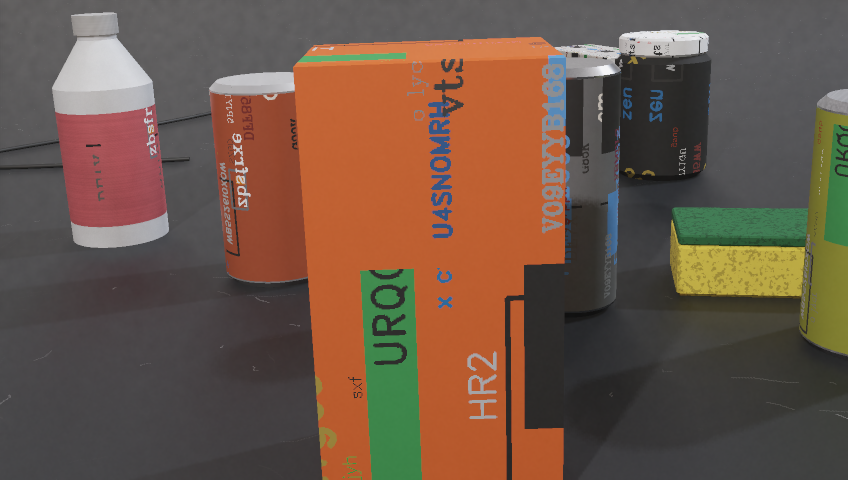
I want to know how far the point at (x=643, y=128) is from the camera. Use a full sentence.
The distance from the camera to the point at (x=643, y=128) is 81.3cm.

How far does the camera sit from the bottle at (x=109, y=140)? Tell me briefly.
Measured from the camera, the bottle at (x=109, y=140) is 67.5cm away.

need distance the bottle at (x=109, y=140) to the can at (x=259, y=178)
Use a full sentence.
The direct distance between the bottle at (x=109, y=140) and the can at (x=259, y=178) works out to 15.4cm.

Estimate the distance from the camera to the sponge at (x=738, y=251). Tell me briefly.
The sponge at (x=738, y=251) lies at roughly 55.2cm from the camera.

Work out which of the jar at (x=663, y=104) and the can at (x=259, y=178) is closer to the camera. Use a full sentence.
Looking at the jar at (x=663, y=104) and the can at (x=259, y=178), what sits nearer the lens is the can.

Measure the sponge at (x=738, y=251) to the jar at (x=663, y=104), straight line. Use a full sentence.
Taking depth into account, the sponge at (x=738, y=251) and the jar at (x=663, y=104) are 27.6cm apart.

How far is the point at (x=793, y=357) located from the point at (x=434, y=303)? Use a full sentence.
The segment joining the point at (x=793, y=357) and the point at (x=434, y=303) has a length of 22.5cm.

